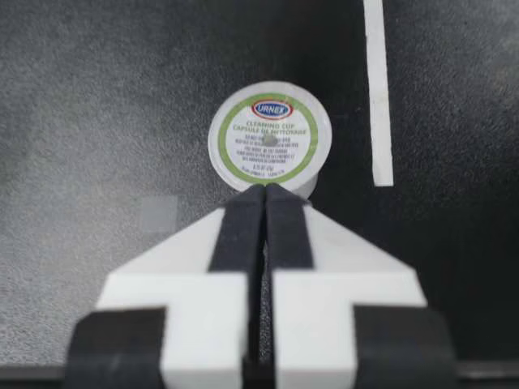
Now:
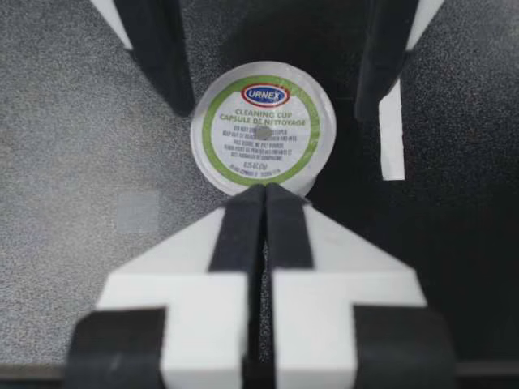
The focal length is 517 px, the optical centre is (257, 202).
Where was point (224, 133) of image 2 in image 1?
[236, 141]
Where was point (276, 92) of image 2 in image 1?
[281, 107]
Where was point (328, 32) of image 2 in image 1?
[326, 60]
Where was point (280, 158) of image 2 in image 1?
[285, 161]
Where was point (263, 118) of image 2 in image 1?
[270, 129]
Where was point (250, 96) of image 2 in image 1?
[259, 110]
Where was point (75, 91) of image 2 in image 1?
[105, 111]
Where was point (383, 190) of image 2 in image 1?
[374, 195]
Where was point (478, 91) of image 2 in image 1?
[457, 111]
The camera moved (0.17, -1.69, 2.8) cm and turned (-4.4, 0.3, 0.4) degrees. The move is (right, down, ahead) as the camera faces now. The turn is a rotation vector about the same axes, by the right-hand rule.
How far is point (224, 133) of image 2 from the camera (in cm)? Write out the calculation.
Match in image 1: (236, 141)
Lens distortion: small
Corrected for the turn = (236, 141) rotated by (4.4, -0.3, -0.4) degrees = (232, 100)
Shift in y = 100 - 133 = -33 px
Pixels from centre = 100 - 202 = -102 px
Depth = (focal length * move down - pixels from centre * move ahead) / shift = (517 * (-1.69) - (-102) * 2.8) / (-33) = (-873.73 - (-285.6)) / (-33) = -588.13 / (-33) = 17.8 cm
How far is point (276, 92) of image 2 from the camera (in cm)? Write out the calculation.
Match in image 1: (281, 107)
Lens distortion: small
Corrected for the turn = (281, 107) rotated by (4.4, -0.3, -0.4) degrees = (278, 65)
Shift in y = 65 - 92 = -27 px
Pixels from centre = 65 - 202 = -137 px
Depth = (focal length * move down - pixels from centre * move ahead) / shift = (517 * (-1.69) - (-137) * 2.8) / (-27) = (-873.73 - (-383.6)) / (-27) = -490.13 / (-27) = 18.2 cm
